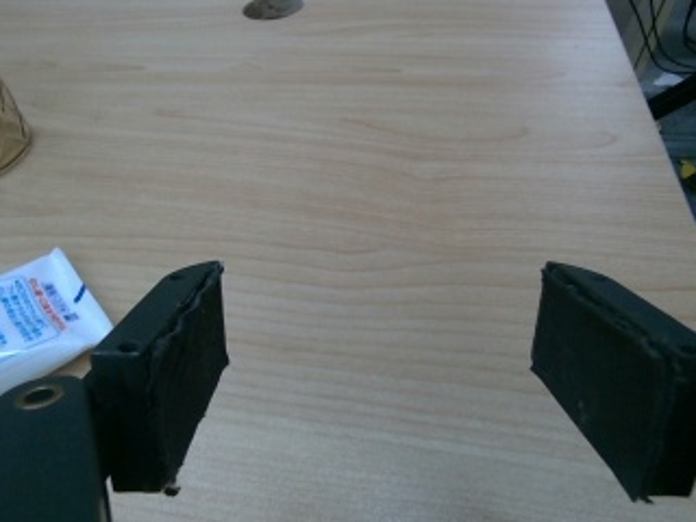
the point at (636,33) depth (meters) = 1.275
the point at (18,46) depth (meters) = 0.359
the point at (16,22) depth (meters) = 0.391
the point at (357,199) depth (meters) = 0.219
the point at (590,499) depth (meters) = 0.132
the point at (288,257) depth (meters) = 0.197
